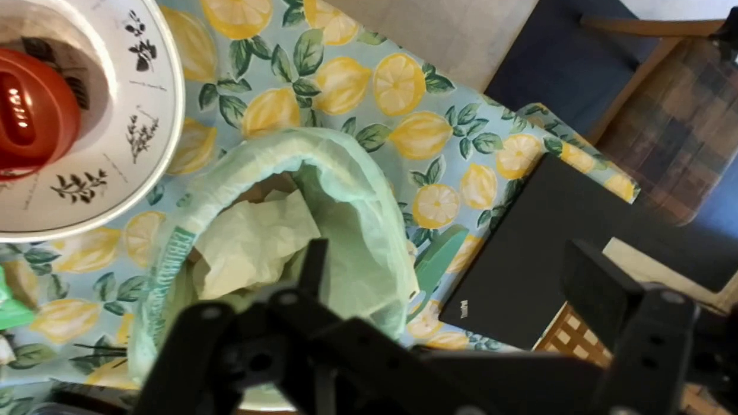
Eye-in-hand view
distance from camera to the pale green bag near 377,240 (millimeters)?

400 millimeters.

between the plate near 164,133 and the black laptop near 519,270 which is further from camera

The black laptop.

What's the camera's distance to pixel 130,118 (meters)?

0.487 meters.

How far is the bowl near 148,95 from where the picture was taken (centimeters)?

47.5 centimeters.

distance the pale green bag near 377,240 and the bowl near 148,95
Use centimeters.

30.2 centimeters.

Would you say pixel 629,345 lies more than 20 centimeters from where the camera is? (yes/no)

No.

